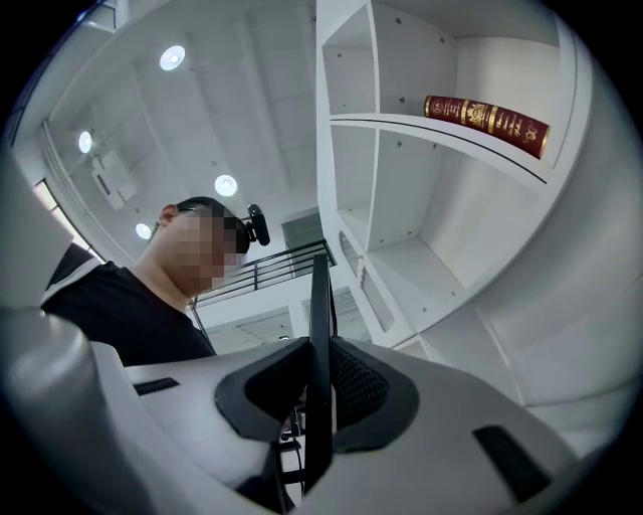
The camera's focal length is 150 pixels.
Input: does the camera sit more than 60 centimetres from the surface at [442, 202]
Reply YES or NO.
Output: NO
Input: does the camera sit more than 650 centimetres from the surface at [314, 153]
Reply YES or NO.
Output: NO
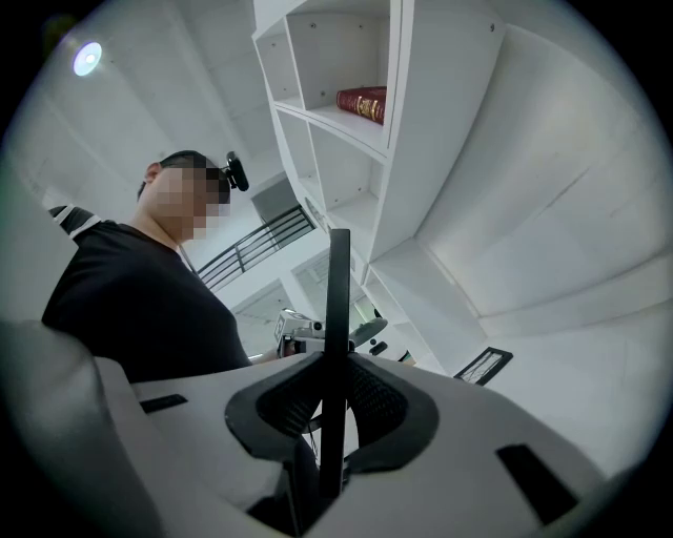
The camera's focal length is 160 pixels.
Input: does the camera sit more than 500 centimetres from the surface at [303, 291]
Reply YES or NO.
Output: NO
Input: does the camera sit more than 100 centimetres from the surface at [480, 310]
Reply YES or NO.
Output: NO
